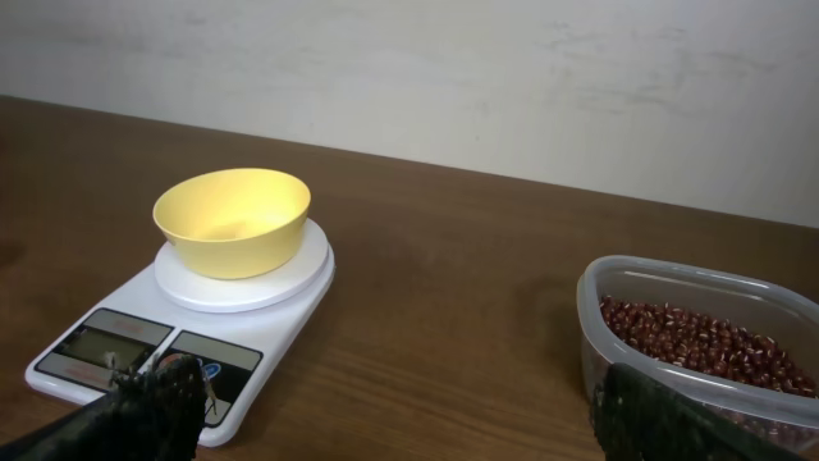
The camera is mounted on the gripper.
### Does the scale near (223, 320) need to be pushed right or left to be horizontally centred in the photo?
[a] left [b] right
b

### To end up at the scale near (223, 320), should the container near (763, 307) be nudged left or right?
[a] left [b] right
a

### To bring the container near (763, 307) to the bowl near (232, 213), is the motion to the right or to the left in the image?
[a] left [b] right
a

